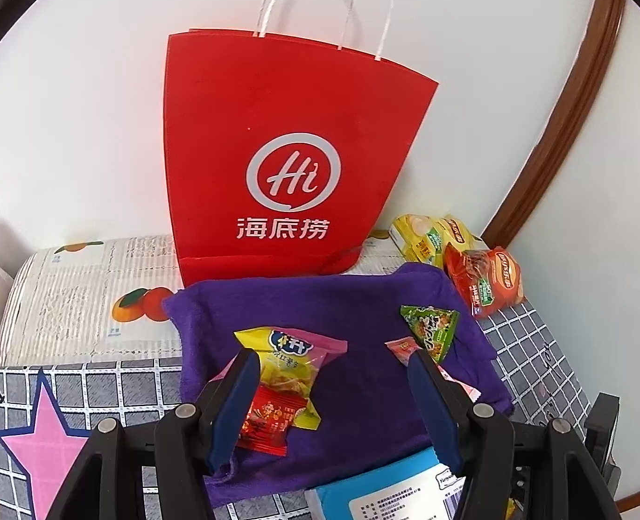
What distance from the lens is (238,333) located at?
0.24 m

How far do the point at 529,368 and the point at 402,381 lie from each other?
0.25 m

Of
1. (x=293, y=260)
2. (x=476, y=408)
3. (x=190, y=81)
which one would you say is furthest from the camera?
(x=293, y=260)

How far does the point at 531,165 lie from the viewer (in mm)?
506

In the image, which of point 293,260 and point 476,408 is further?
point 293,260

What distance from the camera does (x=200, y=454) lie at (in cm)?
5.9

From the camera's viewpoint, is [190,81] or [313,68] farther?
[313,68]

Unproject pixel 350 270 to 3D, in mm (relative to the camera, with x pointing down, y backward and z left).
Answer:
(14, -410, -43)

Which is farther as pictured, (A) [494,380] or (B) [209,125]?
(A) [494,380]

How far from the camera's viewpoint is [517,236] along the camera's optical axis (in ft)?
1.99

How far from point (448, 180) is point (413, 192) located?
82 mm

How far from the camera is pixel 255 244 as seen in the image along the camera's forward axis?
0.984 ft

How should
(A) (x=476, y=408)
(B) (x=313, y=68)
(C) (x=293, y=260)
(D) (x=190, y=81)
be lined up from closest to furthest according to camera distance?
(A) (x=476, y=408) → (D) (x=190, y=81) → (B) (x=313, y=68) → (C) (x=293, y=260)

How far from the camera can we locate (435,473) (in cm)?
17.1

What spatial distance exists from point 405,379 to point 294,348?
0.15 metres

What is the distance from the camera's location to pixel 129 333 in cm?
25.5

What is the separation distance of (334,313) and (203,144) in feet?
0.76

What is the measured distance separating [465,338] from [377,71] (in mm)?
321

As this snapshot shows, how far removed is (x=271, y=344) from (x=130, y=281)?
219 mm

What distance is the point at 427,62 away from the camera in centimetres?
30.5

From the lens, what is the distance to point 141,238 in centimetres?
35.2

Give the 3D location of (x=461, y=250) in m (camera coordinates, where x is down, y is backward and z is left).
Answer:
(-0.019, -0.449, -0.242)

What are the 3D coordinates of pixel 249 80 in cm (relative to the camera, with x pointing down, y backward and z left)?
(-12.9, -17.2, 5.1)
